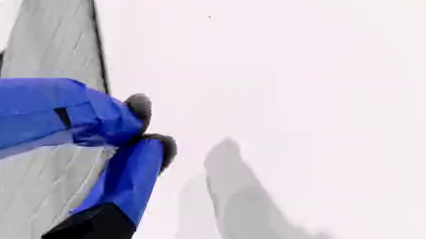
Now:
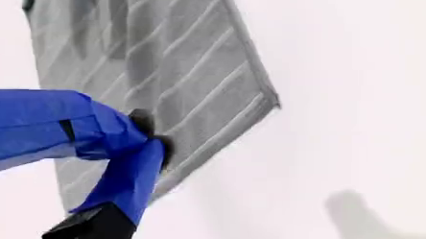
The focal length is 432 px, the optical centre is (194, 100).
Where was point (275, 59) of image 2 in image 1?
[114, 81]
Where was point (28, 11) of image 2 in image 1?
out of view
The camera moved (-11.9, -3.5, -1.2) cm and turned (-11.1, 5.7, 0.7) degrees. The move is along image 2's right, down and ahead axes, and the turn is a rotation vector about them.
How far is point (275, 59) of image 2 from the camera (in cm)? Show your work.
In image 1: (114, 81)
Lens distortion: small
Without the rotation = (114, 81) rotated by (11.1, -5.7, -0.7) degrees = (65, -5)
Disparity in x = 65 - 275 = -210 px
Pixels from centre = 65 - 194 = -129 px
Depth = (focal length * move right - pixels from centre * move ahead) / disparity = (432 * (-11.9) - (-129) * (-1.2)) / (-210) = (-5140.8 - 154.8) / (-210) = -5295.6 / (-210) = 25.2 cm
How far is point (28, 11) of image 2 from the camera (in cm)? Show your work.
In image 1: out of view, so can't triangulate
Estimated depth ~ 59.4 cm
